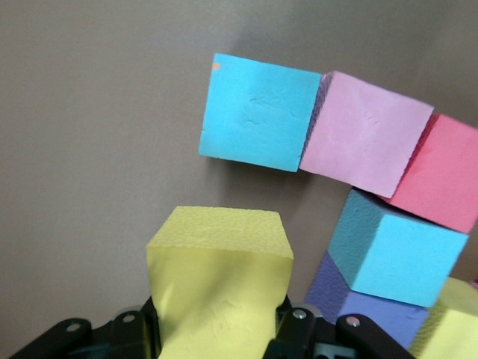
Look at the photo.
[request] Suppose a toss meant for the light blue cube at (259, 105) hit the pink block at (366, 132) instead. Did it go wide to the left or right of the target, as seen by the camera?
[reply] right
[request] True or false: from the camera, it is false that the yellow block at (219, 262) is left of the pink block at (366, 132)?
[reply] false
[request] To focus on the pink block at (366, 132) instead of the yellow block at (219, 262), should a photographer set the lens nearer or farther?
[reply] farther
